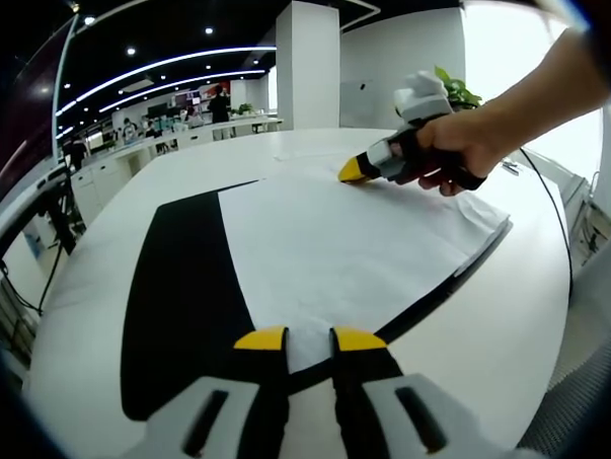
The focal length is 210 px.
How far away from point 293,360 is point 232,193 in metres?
0.27

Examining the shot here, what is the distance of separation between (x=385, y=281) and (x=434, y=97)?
216 mm

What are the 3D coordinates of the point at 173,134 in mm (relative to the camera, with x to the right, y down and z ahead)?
(-1666, -1200, 2119)

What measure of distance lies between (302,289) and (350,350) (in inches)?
2.72

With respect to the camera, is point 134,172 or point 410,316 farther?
point 134,172

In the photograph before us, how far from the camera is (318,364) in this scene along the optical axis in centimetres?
10.3

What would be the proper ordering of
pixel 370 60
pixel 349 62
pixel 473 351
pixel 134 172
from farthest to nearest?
pixel 349 62 → pixel 370 60 → pixel 134 172 → pixel 473 351

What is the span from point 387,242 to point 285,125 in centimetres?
300.1

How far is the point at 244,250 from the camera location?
190 millimetres

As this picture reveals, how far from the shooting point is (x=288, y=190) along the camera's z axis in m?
0.30

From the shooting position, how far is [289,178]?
33.8cm

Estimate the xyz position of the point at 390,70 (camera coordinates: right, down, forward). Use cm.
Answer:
(121.9, -231.9, 227.6)

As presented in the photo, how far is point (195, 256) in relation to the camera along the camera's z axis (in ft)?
0.61

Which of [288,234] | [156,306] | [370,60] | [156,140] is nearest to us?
[156,306]

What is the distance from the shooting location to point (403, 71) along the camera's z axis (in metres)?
2.11

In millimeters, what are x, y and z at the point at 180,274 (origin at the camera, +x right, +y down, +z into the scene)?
(-112, 40, 165)

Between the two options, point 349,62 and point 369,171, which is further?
point 349,62

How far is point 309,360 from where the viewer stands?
0.10m

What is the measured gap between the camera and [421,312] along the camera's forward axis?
0.13 meters

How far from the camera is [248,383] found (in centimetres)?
6.1

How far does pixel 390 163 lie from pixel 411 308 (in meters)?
0.17

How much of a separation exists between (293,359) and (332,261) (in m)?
0.09

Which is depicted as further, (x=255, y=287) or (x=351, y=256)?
(x=351, y=256)
